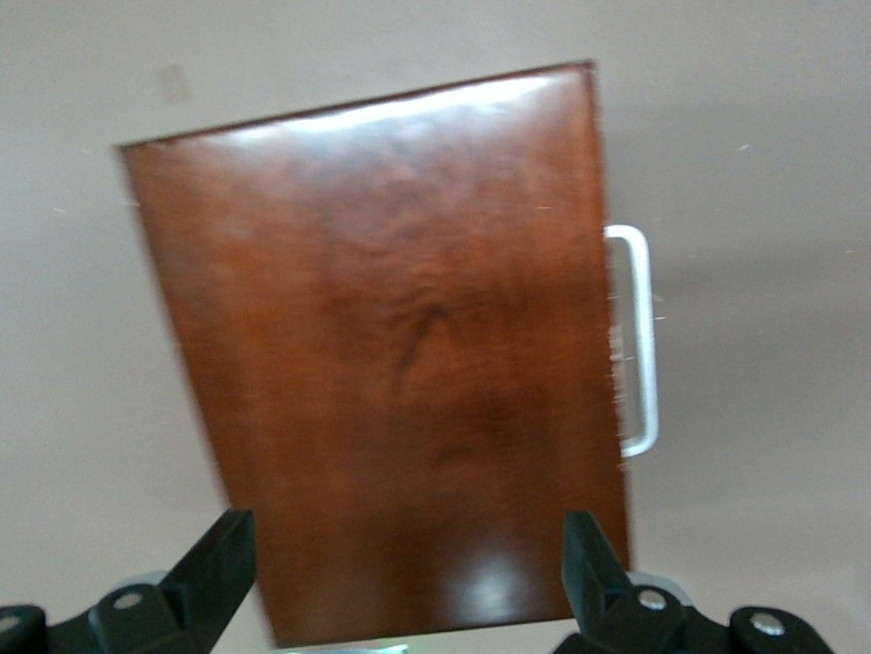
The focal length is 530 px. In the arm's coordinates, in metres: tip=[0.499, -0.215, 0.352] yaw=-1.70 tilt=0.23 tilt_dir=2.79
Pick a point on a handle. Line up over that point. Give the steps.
Handle: at (645, 330)
Where the gripper would land: (434, 360)
Gap right in the image ≈ 0.193 m
Gap up in the image ≈ -0.049 m (measured parallel to the ground, though from here the point appears above the landing spot)
Image right, in the arm's axes = (cos(yaw), sin(yaw)) = (cos(-1.70), sin(-1.70)) = (-0.129, -0.992)
Image up, in the arm's axes = (-sin(yaw), cos(yaw)) = (0.992, -0.129)
Move = gap right × image right + gap up × image up = 0.193 × (-0.129, -0.992) + (-0.049) × (0.992, -0.129) = (-0.074, -0.185) m
Goal = tip + move = (0.499, -0.215) + (-0.074, -0.185) = (0.425, -0.400) m
Length of the move = √((-0.074)² + (-0.185)²) = 0.199 m
Already lined up (within 0.02 m)? 0.199 ≥ 0.02, so no
